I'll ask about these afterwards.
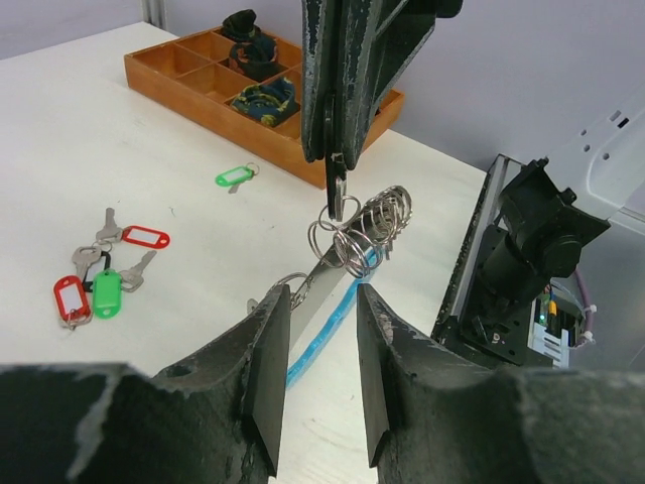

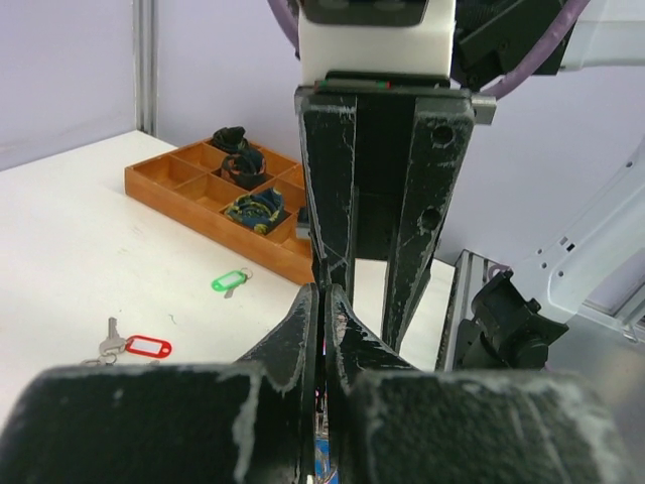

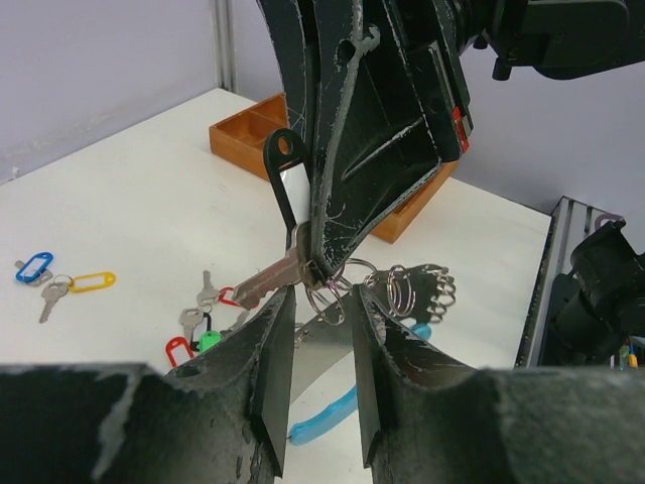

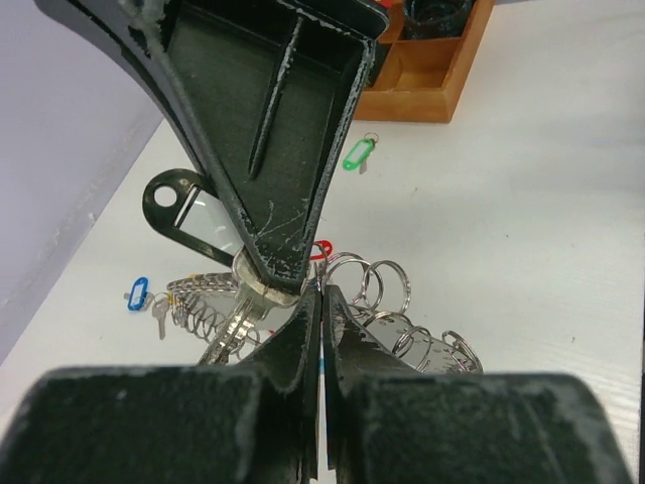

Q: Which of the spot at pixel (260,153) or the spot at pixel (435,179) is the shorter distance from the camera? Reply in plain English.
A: That's the spot at pixel (260,153).
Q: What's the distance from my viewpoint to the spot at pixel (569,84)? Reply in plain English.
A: Estimated at 430 mm.
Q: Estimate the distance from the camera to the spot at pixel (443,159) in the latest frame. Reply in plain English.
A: 439 mm.
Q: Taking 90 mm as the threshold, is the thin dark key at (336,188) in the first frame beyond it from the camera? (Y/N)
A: Y
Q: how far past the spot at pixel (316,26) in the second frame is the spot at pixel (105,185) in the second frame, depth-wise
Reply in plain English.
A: The spot at pixel (105,185) in the second frame sits 494 mm further back.
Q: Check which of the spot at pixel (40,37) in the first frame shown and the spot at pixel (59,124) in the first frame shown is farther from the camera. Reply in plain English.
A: I'd go with the spot at pixel (40,37) in the first frame shown.
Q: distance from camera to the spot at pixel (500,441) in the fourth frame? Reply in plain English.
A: 30 mm.
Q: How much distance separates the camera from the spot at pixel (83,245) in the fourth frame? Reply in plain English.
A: Depth: 602 mm.
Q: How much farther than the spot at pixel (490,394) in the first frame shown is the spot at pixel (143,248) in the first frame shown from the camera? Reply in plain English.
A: Roughly 361 mm farther from the camera.
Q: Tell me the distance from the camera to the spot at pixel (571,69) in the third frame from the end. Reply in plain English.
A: Depth: 233 mm.
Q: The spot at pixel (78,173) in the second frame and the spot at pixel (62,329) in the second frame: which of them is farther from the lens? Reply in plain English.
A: The farther one is the spot at pixel (78,173) in the second frame.
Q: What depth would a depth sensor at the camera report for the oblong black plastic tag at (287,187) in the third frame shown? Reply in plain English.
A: The camera is 136 mm from the oblong black plastic tag at (287,187) in the third frame shown.
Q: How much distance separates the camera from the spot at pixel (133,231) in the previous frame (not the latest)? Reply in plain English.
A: Approximately 514 mm.
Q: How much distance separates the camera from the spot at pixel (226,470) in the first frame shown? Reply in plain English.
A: Roughly 60 mm.
